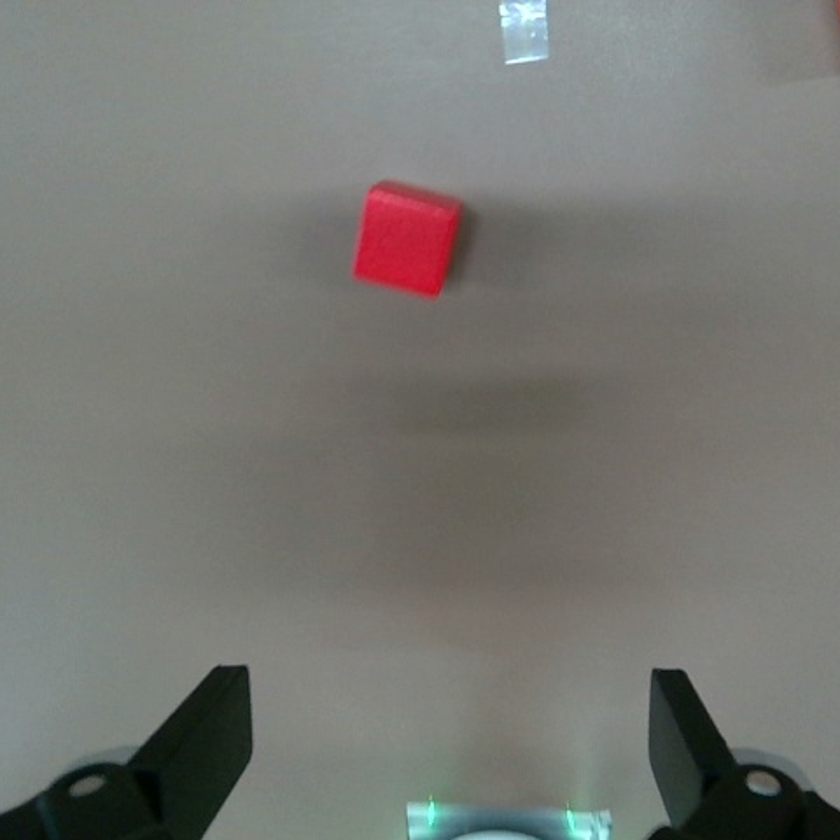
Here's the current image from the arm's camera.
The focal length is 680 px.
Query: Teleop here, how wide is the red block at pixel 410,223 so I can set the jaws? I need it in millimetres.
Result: The physical width of the red block at pixel 410,223 comes out to 51mm.
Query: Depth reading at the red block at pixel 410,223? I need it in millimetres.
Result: The z-distance from the camera to the red block at pixel 410,223 is 368mm.
